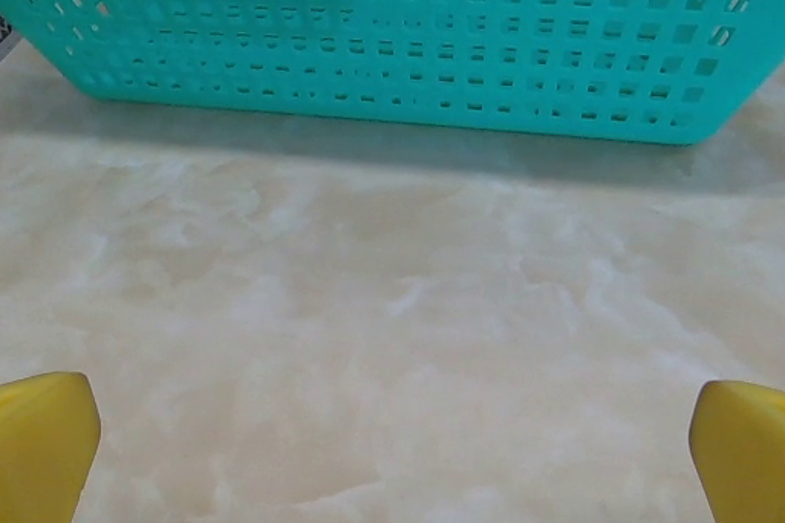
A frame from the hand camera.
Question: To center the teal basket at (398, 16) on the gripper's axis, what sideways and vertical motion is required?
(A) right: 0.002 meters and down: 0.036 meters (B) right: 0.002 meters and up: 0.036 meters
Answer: B

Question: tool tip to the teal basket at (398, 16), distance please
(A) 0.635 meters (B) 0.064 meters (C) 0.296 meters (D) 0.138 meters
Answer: D

